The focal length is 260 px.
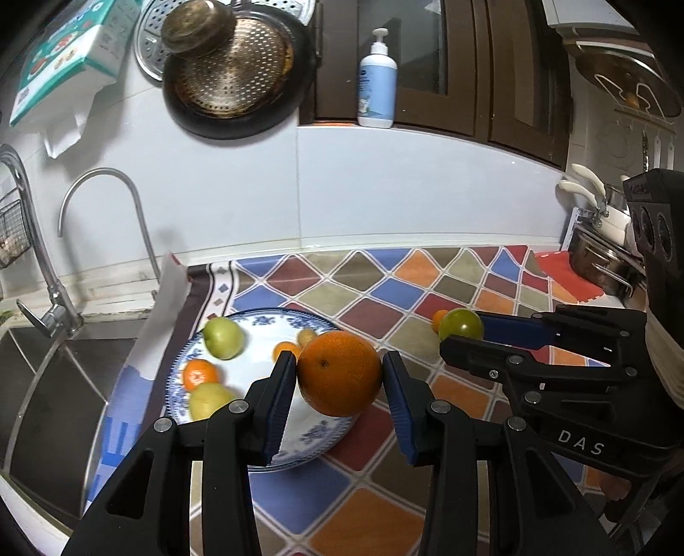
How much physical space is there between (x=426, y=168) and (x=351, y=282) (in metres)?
0.239

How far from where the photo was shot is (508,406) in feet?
0.741

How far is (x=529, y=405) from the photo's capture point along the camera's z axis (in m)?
0.073

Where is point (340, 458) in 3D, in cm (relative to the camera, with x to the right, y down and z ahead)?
(0.1, 14.5, 19.5)

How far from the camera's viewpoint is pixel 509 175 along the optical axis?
1.420ft

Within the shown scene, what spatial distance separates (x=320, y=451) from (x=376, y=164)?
40.0 centimetres

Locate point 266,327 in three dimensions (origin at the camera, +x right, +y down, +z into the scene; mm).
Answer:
(-93, 48, 327)

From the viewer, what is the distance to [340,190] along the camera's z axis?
0.403 metres

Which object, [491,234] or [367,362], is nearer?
[367,362]

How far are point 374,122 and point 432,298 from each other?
11.83 inches

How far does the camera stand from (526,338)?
13.4 cm

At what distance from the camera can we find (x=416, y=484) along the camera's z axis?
6.68 inches

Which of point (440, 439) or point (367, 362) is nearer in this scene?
point (440, 439)

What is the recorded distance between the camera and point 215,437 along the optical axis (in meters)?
0.061

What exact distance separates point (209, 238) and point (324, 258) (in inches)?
7.85

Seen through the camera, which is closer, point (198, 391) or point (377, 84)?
point (198, 391)

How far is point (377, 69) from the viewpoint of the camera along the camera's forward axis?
299 millimetres

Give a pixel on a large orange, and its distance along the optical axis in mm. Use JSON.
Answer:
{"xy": [340, 374], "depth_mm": 112}

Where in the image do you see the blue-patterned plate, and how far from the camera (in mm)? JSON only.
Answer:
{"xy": [316, 440], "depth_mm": 200}
